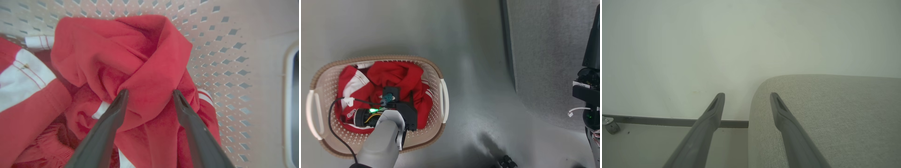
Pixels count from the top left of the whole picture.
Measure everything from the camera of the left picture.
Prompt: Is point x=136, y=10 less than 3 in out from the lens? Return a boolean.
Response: false

